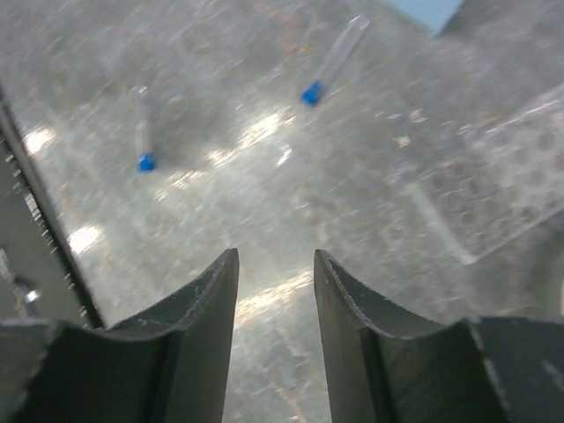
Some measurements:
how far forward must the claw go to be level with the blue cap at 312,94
19.4 cm in the pointing direction.
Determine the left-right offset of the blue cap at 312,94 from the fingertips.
Maybe 3.1 cm to the right.
